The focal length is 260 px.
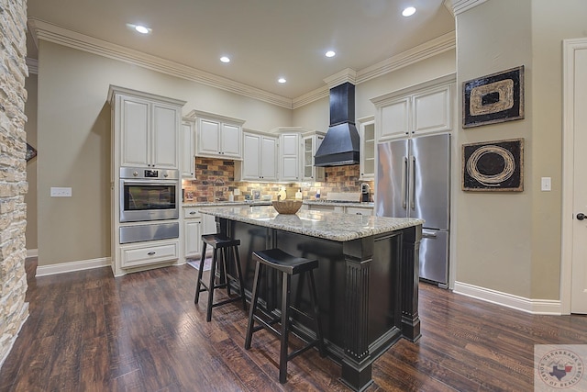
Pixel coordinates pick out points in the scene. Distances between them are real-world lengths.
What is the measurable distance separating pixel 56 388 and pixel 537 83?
14.3 feet

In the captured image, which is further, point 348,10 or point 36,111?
point 36,111

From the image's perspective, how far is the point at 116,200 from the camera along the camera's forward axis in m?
3.55

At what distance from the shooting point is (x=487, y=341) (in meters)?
1.99

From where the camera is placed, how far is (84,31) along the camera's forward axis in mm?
3621

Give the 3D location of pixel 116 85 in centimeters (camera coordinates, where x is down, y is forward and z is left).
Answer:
(-161, 382, 258)

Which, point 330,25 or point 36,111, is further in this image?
point 36,111

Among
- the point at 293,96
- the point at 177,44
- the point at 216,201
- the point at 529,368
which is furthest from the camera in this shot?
the point at 293,96

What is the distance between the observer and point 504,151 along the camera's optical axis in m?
2.57

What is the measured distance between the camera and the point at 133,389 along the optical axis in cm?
152

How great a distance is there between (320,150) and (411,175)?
2258 mm

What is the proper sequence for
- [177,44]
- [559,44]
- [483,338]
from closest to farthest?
1. [483,338]
2. [559,44]
3. [177,44]

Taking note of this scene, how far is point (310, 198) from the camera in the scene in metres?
5.98

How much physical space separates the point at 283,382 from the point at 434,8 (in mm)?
4147

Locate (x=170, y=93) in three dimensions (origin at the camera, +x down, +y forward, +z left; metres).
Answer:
(-1.80, 4.57, 2.16)

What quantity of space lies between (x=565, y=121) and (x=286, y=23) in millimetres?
3220

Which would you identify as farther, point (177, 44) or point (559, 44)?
point (177, 44)

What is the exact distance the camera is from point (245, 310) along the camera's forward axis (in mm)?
2512

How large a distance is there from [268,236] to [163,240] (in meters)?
2.27

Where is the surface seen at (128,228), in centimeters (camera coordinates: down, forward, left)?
(44, 360, 227)

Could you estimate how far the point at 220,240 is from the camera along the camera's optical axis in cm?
257

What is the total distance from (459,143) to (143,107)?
4102mm

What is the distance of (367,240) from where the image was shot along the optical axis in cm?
155
